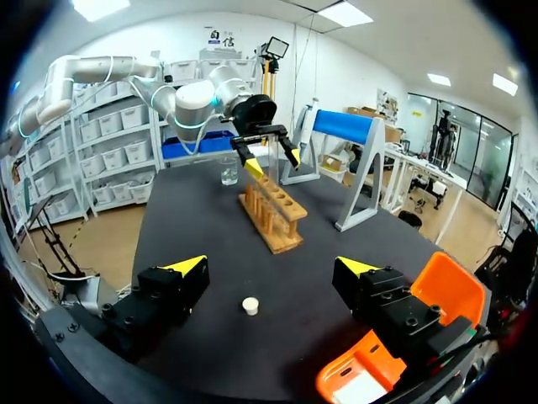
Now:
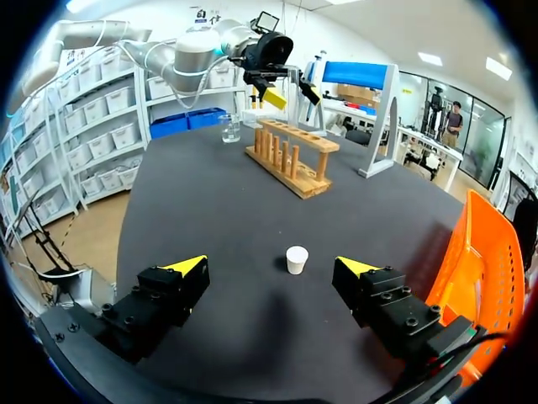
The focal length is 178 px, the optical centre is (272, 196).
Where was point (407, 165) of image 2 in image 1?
[413, 191]
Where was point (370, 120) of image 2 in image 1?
hidden
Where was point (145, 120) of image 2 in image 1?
[158, 140]
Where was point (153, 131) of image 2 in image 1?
[165, 151]
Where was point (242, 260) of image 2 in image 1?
[217, 300]
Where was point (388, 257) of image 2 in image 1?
[331, 312]
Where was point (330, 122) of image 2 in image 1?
[339, 147]
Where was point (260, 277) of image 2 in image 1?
[226, 313]
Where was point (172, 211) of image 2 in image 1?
[173, 253]
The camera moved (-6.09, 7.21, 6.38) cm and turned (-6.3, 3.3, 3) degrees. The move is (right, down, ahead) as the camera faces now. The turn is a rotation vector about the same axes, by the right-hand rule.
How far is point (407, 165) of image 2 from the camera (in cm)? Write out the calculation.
Same point in image 1: (413, 191)
Lens distortion: too large to triangulate
Depth by eye ≈ 250.3 cm
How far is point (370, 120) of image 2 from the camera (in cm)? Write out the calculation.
Same point in image 1: hidden, so can't triangulate
Depth by eye ≈ 164.6 cm
